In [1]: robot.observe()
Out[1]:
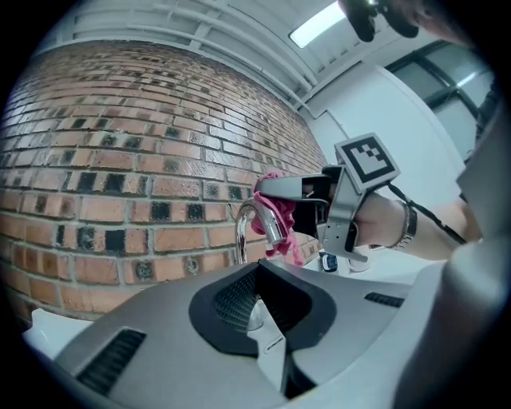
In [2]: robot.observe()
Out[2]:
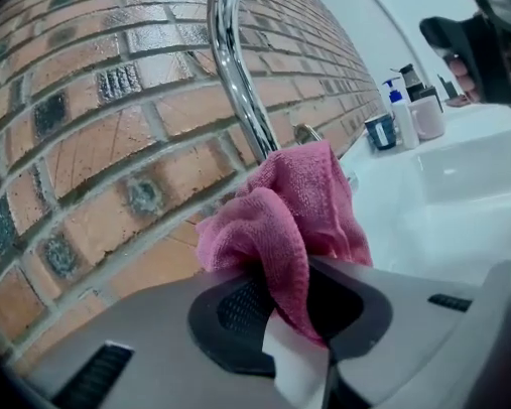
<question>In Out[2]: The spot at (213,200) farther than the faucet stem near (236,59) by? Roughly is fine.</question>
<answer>Depth difference is 8 cm.</answer>
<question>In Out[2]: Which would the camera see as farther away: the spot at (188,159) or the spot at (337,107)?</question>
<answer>The spot at (337,107), it's more distant.</answer>
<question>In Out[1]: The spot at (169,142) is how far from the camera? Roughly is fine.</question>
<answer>It's about 28 cm away.</answer>
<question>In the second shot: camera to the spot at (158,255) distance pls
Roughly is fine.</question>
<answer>The depth is 13 cm.</answer>
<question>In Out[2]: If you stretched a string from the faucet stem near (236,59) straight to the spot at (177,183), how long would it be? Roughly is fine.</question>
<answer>Estimated: 12 cm.</answer>
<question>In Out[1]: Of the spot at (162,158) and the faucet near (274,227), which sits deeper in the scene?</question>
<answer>The spot at (162,158), by depth.</answer>
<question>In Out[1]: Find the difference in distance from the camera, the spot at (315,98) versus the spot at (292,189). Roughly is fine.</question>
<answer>Something like 129 cm.</answer>
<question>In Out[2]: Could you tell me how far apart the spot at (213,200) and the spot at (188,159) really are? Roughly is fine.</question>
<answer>I get 5 cm.</answer>
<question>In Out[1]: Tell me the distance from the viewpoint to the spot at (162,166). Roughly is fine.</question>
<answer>25 cm, roughly.</answer>
